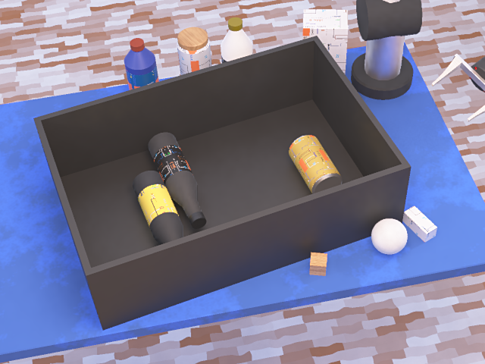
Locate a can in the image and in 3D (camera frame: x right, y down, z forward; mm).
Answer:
[314, 164], at (141, -35, 1686)

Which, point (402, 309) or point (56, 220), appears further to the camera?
point (402, 309)

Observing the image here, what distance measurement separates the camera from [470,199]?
169.7cm

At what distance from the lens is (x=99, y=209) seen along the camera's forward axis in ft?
5.628

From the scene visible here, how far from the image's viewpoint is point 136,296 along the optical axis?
4.923ft

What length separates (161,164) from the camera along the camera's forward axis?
1719 millimetres

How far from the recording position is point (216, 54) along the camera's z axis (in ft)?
10.363

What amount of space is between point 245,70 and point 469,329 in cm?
106.4

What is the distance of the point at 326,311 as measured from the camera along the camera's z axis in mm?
2414

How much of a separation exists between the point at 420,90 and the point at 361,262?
1.618 feet

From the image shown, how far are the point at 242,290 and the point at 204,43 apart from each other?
1.853ft

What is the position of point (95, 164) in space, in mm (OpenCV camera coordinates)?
(-307, -37, 1788)

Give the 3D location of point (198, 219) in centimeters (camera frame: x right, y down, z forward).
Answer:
(-8.3, 7.1, 163.2)

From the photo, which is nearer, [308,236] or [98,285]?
[98,285]

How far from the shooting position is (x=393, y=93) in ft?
6.158

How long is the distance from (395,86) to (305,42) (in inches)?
9.49

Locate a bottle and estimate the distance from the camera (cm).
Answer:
[140,65], 182.8 cm

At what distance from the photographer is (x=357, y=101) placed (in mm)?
1650

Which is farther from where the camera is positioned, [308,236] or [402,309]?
[402,309]
